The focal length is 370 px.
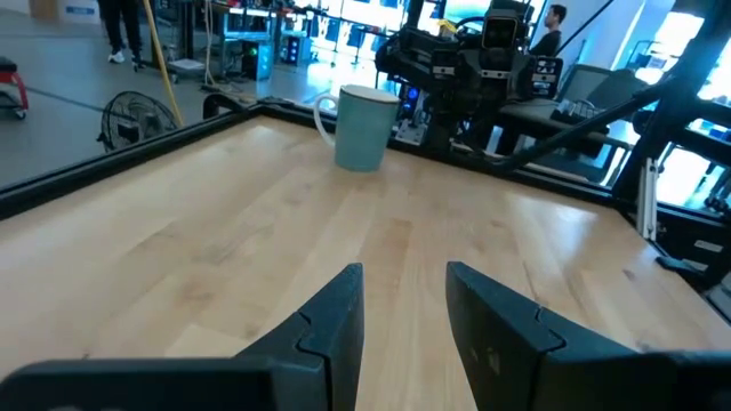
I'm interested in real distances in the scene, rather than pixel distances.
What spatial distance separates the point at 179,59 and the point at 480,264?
5.302 meters

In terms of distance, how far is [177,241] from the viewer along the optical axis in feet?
1.133

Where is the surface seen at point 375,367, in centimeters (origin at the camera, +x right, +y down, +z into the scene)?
(0.5, 11.3, 26.6)

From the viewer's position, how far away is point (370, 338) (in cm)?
28.8

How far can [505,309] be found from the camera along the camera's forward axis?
74 millimetres

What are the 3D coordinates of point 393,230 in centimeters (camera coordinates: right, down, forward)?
(3.0, 2.5, 45.0)

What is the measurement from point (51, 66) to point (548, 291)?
5064 mm

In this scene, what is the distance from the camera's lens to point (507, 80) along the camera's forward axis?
0.499m

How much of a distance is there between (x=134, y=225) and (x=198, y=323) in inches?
5.88

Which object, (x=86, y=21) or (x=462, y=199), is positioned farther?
(x=86, y=21)

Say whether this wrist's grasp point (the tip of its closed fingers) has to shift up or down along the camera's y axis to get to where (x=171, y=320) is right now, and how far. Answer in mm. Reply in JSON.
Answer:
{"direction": "down", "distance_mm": 61}

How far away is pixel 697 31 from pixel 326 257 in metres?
0.660

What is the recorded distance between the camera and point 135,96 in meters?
1.578

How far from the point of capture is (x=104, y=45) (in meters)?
5.125

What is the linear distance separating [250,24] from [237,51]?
1.340 ft

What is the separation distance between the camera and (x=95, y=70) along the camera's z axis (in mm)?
4004

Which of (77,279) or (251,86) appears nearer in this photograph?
(77,279)

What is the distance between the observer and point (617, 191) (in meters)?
0.689

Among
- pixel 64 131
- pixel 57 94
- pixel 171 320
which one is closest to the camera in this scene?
pixel 171 320

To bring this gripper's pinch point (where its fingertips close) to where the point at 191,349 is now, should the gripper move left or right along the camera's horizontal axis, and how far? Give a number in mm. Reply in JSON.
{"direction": "left", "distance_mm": 129}

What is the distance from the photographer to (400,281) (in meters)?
0.363

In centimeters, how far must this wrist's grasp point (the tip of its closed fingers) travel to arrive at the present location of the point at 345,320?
4.1

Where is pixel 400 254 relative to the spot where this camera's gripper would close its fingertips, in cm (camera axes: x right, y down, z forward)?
(2.5, 3.0, 29.6)

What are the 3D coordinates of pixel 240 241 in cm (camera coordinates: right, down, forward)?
(-12.7, 3.2, 36.6)

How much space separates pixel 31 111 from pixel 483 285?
368.3 centimetres

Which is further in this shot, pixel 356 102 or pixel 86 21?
pixel 86 21

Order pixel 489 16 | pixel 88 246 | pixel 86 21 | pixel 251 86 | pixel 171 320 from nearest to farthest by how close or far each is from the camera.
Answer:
pixel 171 320
pixel 88 246
pixel 489 16
pixel 251 86
pixel 86 21
